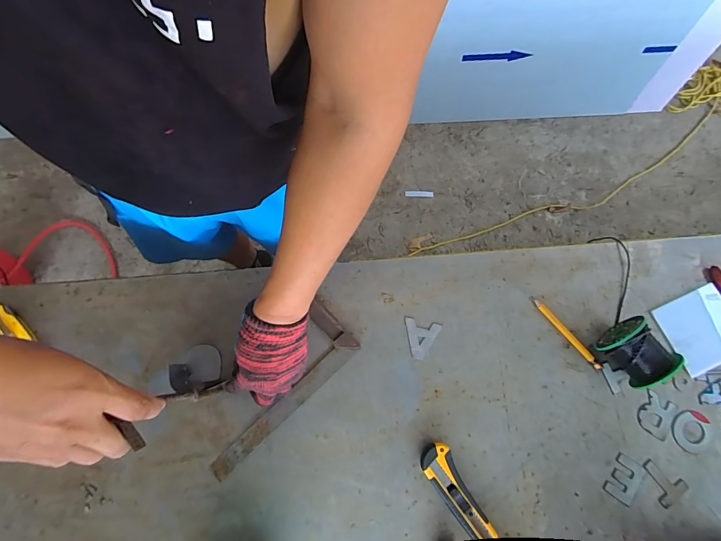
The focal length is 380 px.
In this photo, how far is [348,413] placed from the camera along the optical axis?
0.52 metres

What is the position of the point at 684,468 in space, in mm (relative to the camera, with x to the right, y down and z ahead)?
(436, 266, 517)

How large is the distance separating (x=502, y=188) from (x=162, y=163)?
51.40 inches

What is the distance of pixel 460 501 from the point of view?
1.596ft

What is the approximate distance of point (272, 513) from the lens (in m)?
0.49

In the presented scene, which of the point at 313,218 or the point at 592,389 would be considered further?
the point at 592,389

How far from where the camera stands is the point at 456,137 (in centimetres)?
146.8

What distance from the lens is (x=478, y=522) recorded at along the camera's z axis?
48.1 cm

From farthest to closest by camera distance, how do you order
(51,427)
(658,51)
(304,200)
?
(658,51) > (304,200) > (51,427)

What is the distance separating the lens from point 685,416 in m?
0.53

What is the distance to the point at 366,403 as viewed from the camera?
0.53 metres

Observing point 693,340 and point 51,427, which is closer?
point 51,427

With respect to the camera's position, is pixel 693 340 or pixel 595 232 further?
pixel 595 232

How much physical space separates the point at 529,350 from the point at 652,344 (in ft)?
0.48

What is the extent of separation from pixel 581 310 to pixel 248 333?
18.32 inches

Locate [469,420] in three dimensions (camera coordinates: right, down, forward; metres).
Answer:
(0.148, 0.204, 0.523)

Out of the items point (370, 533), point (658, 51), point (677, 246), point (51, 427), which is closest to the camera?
point (51, 427)

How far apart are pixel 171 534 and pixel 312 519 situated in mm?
178

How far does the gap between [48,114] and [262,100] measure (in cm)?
15.5

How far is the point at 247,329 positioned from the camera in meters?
0.44

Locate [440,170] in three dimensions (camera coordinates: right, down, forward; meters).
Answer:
(0.298, -0.371, 1.432)

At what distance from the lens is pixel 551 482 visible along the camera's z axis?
0.51 metres

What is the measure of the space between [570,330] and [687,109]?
1.52 m
